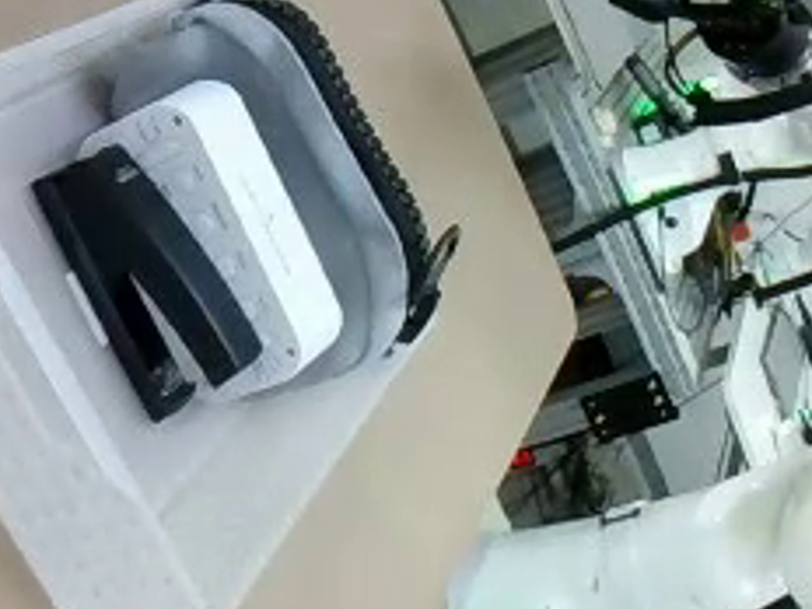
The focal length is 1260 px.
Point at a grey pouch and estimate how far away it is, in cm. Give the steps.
Pixel: (257, 47)
Endpoints: (183, 16), (396, 345)
Size in the image = √((396 - 183)² + (345 - 16)²) = 392 px
True size ≈ 18.2 cm
Distance = focal length × true size / size in the image = 1260 × 18.2 / 392 = 58.5 cm
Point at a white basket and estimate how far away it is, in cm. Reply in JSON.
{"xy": [141, 519], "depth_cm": 42.9}
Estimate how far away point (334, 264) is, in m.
0.584
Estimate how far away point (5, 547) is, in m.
0.469
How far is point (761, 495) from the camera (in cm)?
94.9
